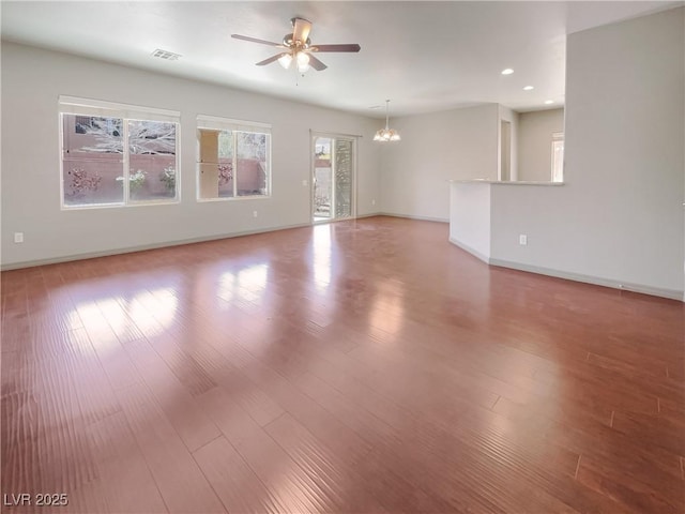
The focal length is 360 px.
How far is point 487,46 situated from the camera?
183 inches

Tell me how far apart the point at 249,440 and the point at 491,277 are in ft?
11.7

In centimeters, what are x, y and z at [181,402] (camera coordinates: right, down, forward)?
(-86, 77, 191)

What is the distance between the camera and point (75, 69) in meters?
5.02

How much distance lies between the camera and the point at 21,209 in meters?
4.75

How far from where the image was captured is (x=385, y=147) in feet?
34.8

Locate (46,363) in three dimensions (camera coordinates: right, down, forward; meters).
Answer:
(-1.92, 0.69, 2.34)

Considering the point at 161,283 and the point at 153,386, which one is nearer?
the point at 153,386

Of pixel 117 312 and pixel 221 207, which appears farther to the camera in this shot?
pixel 221 207

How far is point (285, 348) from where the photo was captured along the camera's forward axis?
99.8 inches

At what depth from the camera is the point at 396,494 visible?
1344 mm

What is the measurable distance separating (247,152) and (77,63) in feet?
9.92

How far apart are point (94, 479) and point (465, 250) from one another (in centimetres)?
551

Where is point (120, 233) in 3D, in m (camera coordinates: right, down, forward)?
(-3.52, -0.37, 5.71)

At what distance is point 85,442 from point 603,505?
211 centimetres

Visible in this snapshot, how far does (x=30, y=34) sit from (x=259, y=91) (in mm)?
3516

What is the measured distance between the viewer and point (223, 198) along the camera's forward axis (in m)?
7.08

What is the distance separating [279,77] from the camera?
6.03m

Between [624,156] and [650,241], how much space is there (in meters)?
0.91

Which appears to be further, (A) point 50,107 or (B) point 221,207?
(B) point 221,207

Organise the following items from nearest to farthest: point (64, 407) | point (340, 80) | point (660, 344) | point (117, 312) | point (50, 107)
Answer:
point (64, 407)
point (660, 344)
point (117, 312)
point (50, 107)
point (340, 80)

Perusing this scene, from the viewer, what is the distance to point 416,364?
7.57 ft

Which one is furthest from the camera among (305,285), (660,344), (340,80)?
(340,80)
